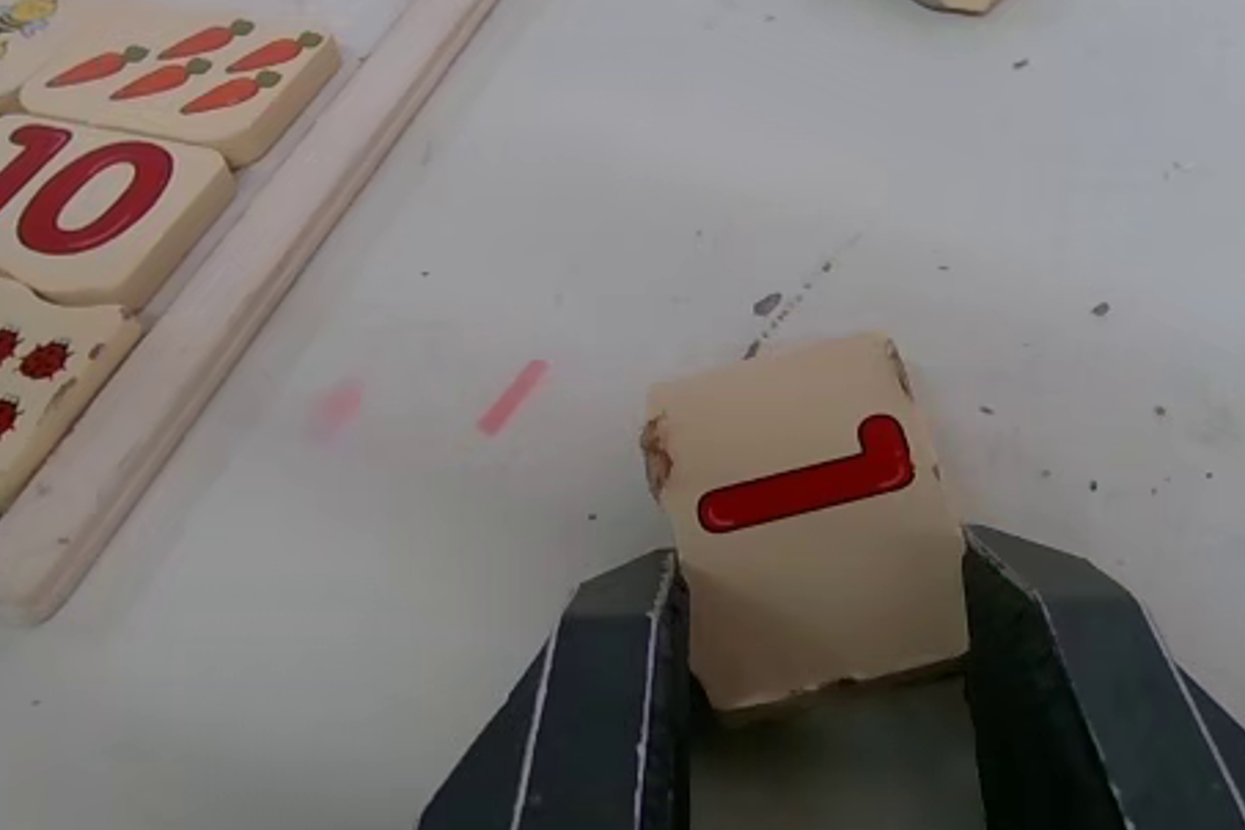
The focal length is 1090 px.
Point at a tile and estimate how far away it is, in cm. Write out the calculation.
Location: (787, 460)
Opposite edges: (680, 549), (942, 488)
Span in pixels = sqrt((942 - 680)^2 + (549 - 488)^2) = 269 px
True span: about 2.5 cm
Depth = focal length * true span / span in pixels = 1090 * 2.5 / 269 = 10.1 cm
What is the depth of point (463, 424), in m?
0.117
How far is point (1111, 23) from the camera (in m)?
0.158
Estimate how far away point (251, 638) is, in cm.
10.2
